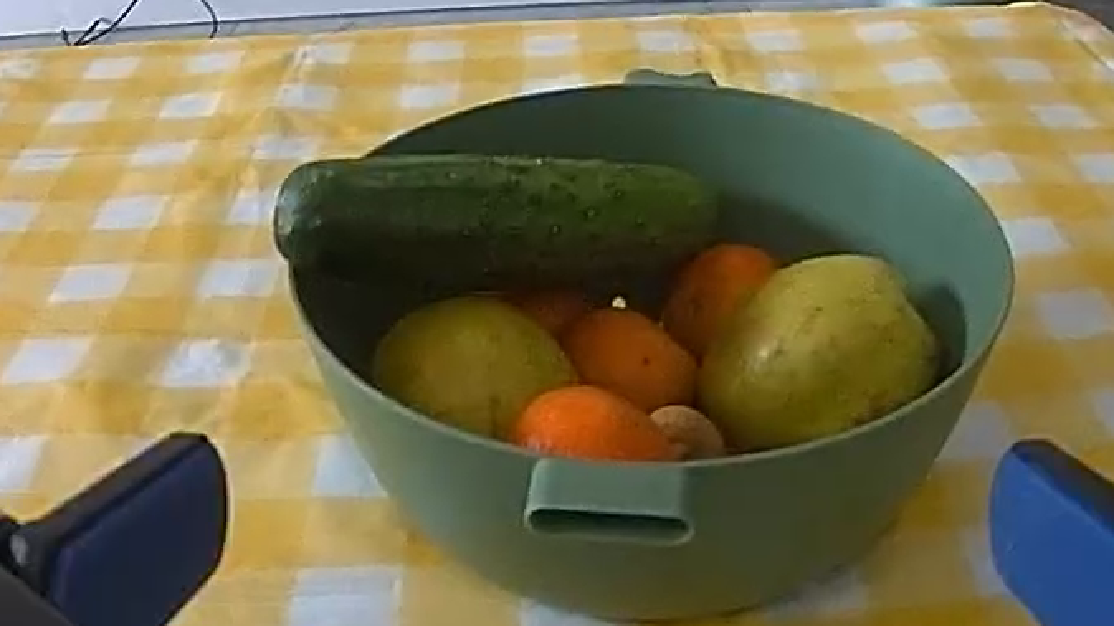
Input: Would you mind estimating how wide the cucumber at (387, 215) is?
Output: Around 3.6 cm
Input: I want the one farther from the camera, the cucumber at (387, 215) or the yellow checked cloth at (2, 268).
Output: The yellow checked cloth
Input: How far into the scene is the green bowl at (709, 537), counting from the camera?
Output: Around 26.4 cm
